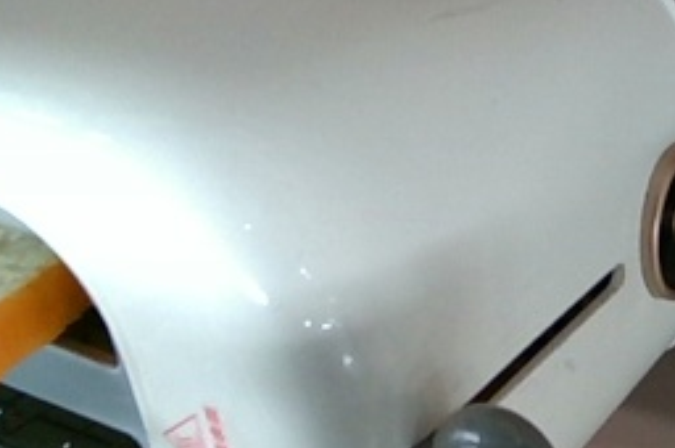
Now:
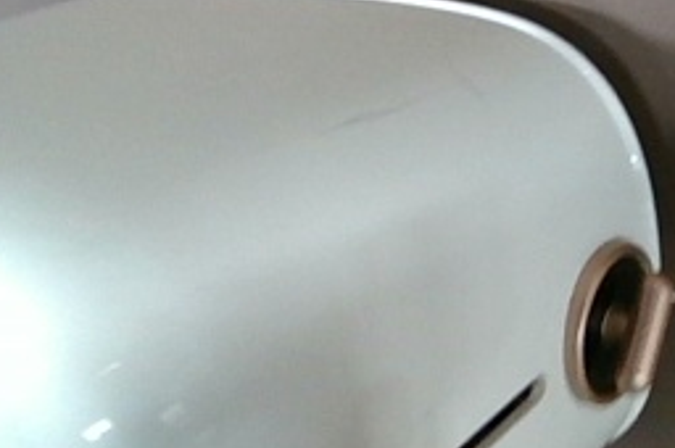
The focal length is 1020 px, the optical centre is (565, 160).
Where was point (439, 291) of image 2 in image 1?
[530, 175]
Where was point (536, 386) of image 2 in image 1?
[614, 276]
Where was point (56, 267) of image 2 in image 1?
[183, 139]
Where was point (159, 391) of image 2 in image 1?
[289, 250]
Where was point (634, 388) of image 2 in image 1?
out of view
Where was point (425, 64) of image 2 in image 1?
out of view
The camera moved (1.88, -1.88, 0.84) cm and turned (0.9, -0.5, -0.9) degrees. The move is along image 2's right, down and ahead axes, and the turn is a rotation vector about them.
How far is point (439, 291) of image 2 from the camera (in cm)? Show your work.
Same point in image 1: (530, 175)
Lens distortion: small
Without the rotation = (530, 175) rotated by (-0.9, 0.5, 0.9) degrees = (539, 191)
Disparity in x = 539 - 439 = 100 px
Pixels from centre = 539 - 565 = -26 px
Depth = (focal length * move right - pixels from centre * move ahead) / disparity = (1020 * 1.88 - (-26) * 0.84) / 100 = (1917.6 - (-21.84)) / 100 = 1939.44 / 100 = 19.4 cm
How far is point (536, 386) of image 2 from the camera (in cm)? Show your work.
Same point in image 1: (614, 276)
Lens distortion: small
Without the rotation = (614, 276) rotated by (-0.9, 0.5, 0.9) degrees = (621, 293)
Disparity in y = 293 - 386 = -93 px
Pixels from centre = 293 - 160 = 133 px
Depth = (focal length * move down - pixels from centre * move ahead) / disparity = (1020 * (-1.88) - 133 * 0.84) / (-93) = (-1917.6 - 111.72) / (-93) = -2029.32 / (-93) = 21.8 cm
